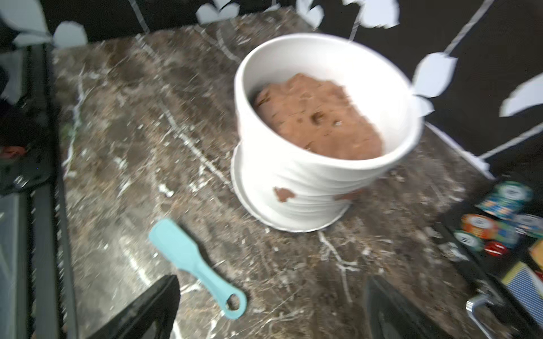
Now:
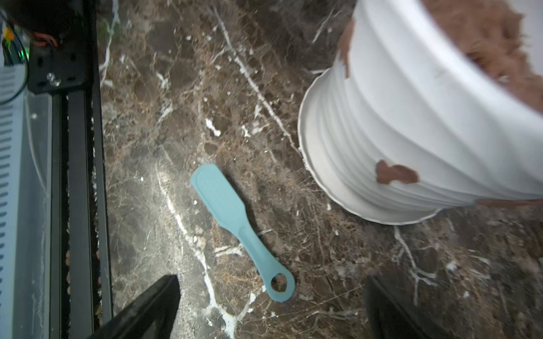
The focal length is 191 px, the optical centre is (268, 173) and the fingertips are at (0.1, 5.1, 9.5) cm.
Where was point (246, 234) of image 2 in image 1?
[201, 270]
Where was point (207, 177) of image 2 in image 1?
[163, 231]
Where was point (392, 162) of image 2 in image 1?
[278, 187]
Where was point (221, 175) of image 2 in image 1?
[175, 227]
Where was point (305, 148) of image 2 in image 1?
[241, 189]
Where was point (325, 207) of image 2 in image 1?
[264, 231]
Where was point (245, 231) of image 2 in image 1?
[200, 267]
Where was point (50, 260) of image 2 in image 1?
out of view
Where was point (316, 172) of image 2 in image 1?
[252, 205]
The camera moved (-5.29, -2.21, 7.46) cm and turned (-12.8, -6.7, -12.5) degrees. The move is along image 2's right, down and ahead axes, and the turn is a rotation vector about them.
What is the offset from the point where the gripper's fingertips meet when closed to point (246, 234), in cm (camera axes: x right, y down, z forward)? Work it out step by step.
Same point in image 1: (201, 270)
Lens distortion: small
With the camera's turn undone = (201, 270) rotated by (12.8, 6.7, 12.5) degrees = (216, 207)
Parallax in x = 216 − 246 = -30 px
Pixels from centre = 216 − 268 = -52 px
Depth = (focal length × move right − pixels from centre × move ahead) ÷ parallax = (191 × (-5.29) − (-52) × 7.46) ÷ (-30) = (-1010.39 − (-387.92)) ÷ (-30) = -622.47 ÷ (-30) = 20.7 cm
Right of the camera ≈ -2.4 cm
Down from the camera ≈ 6.2 cm
From the fingertips = (right, down, depth) − fingertips = (-2.4, 6.2, 20.7) − (0.1, 5.1, 9.5) = (-2.5, 1.1, 11.2) cm
If I closed now, would that point be between the fingertips? no
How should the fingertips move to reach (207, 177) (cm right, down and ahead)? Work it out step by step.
Same point in image 1: (163, 231)
Lens distortion: small
With the camera's turn undone = (163, 231) rotated by (12.8, 6.7, 12.5) degrees = (188, 166)
Parallax in x = 188 − 207 = -19 px
Pixels from centre = 188 − 268 = -80 px
Depth = (focal length × move right − pixels from centre × move ahead) ÷ parallax = (191 × (-5.29) − (-80) × 7.46) ÷ (-19) = (-1010.39 − (-596.8)) ÷ (-19) = -413.59 ÷ (-19) = 21.8 cm
Right of the camera = (x − centre x) × depth ÷ focal length = (207 − 268) × 21.8 ÷ 191 = -7.0 cm
Down from the camera = (y − centre y) × depth ÷ focal length = (177 − 173) × 21.8 ÷ 191 = 0.5 cm
From the fingertips = (right, down, depth) − fingertips = (-7.0, 0.5, 21.8) − (0.1, 5.1, 9.5) = (-7.1, -4.6, 12.3) cm
If I closed now, would that point be between the fingertips? no
